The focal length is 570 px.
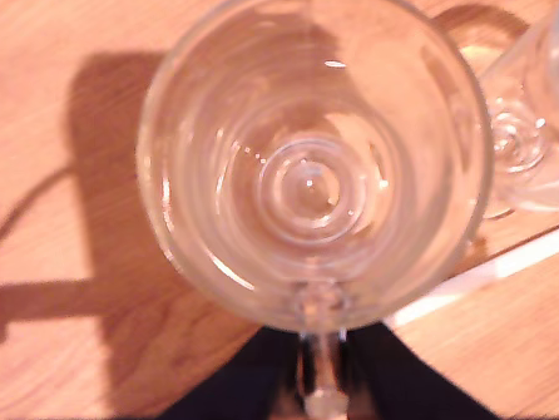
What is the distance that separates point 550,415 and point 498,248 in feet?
0.22

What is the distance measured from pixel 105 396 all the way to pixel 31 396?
25mm

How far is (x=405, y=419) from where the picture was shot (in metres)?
0.08

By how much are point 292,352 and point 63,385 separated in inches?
5.54

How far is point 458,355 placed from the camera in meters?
0.22

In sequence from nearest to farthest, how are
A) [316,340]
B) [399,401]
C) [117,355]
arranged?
[399,401] → [316,340] → [117,355]

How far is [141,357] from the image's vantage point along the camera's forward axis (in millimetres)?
215

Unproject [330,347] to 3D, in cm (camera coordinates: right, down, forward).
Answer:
(0.9, 2.5, 10.5)

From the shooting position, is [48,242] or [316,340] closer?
[316,340]

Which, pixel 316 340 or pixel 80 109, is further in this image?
pixel 80 109

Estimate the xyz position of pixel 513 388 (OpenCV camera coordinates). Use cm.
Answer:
(9.2, 7.0, 22.3)

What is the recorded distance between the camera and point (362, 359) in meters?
0.10

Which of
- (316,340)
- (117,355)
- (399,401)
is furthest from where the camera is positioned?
(117,355)

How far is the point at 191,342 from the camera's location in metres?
0.22

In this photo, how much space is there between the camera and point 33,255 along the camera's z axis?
0.22 metres

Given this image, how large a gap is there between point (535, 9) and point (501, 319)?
0.13 m

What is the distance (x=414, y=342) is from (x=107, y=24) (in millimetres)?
174

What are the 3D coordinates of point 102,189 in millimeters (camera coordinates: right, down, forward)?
(-67, -8, 220)

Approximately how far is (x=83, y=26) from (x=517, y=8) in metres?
0.18

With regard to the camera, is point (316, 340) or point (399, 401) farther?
point (316, 340)

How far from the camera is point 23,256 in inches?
8.48

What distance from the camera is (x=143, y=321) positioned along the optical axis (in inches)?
8.51

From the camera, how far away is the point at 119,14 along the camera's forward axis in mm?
227
